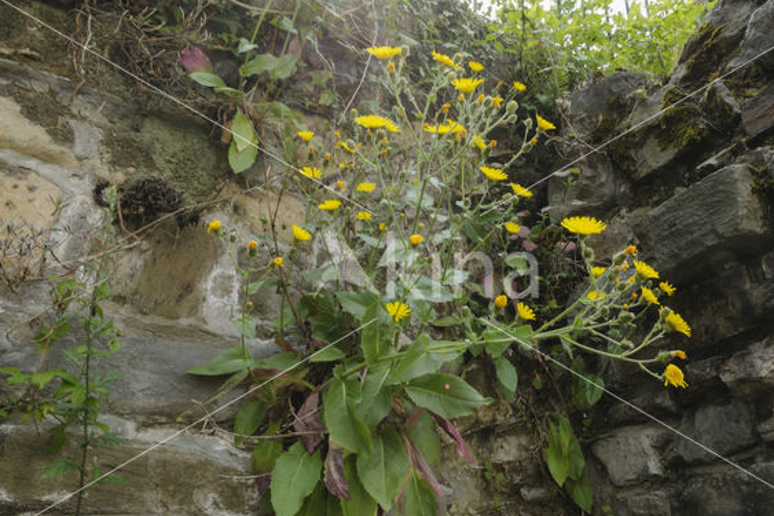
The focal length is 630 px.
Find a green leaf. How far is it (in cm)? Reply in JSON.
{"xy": [293, 480], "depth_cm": 100.2}
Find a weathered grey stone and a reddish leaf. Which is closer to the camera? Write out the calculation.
Weathered grey stone: at (705, 222), depth ≈ 118.4 cm
Reddish leaf: at (310, 423), depth ≈ 107.2 cm
Compare the depths: 107.2 < 118.4
Closer: reddish leaf
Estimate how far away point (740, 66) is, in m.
1.279
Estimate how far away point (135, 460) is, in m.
1.030
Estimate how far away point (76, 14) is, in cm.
123.3
